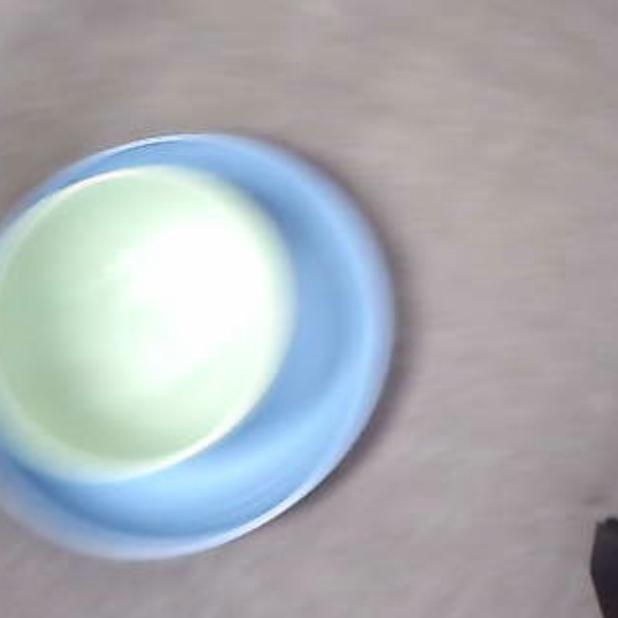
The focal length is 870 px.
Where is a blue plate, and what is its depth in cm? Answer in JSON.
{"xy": [183, 508], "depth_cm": 38.2}
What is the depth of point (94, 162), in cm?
45.1
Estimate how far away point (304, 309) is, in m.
0.392
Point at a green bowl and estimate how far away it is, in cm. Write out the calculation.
Position in the image: (135, 304)
Opposite edges: (135, 168), (135, 473)
Apparent size = 473 - 168 = 305 px
Physical size ≈ 13.2 cm
Depth = focal length × physical size / apparent size = 870 × 13.2 / 305 = 37.7 cm
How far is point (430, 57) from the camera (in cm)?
43.6
